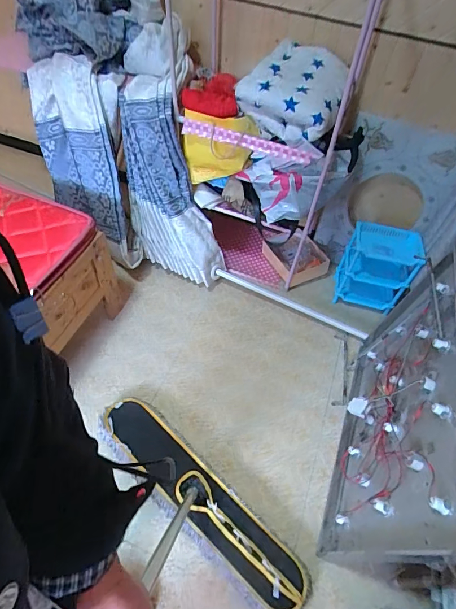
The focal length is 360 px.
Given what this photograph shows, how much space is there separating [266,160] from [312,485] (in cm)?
111.7

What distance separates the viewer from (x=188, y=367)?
1349mm

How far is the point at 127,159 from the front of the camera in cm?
136.3

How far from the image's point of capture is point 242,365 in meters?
1.39

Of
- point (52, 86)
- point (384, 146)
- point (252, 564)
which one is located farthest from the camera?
point (384, 146)

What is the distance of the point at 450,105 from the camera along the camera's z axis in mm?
1400

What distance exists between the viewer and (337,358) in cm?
146.4

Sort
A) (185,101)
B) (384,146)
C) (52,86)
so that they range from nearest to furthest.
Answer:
(52,86), (185,101), (384,146)

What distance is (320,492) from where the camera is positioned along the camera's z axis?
114.4 centimetres

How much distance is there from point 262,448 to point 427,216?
1213mm

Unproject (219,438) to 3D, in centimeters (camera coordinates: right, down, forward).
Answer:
(-2.9, 44.6, 121.0)

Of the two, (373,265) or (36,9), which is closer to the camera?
(36,9)

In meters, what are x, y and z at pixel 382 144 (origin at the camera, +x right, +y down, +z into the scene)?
(0.662, -0.687, 1.554)

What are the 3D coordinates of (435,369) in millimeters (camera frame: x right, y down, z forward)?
(539, 168, 942)

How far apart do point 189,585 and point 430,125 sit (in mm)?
1808

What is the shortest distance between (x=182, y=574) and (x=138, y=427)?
1.355 ft

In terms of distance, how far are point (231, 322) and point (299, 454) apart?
1.857 feet

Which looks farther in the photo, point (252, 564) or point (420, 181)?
point (420, 181)

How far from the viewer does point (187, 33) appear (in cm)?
160.2

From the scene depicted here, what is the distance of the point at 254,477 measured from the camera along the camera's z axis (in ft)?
3.79

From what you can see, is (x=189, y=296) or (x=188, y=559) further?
(x=189, y=296)

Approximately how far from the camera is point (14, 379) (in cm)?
19.2

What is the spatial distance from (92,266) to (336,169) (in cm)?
93.0
